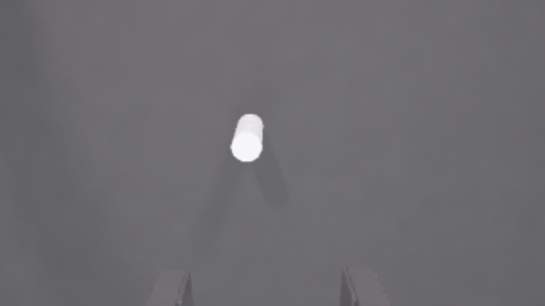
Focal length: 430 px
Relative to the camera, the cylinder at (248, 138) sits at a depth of 10.1 inches.
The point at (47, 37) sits 11.1 inches from the camera.
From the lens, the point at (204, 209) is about 12.9 inches away.
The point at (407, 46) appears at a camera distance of 11.3 inches.
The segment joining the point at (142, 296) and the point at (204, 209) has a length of 4.3 inches.
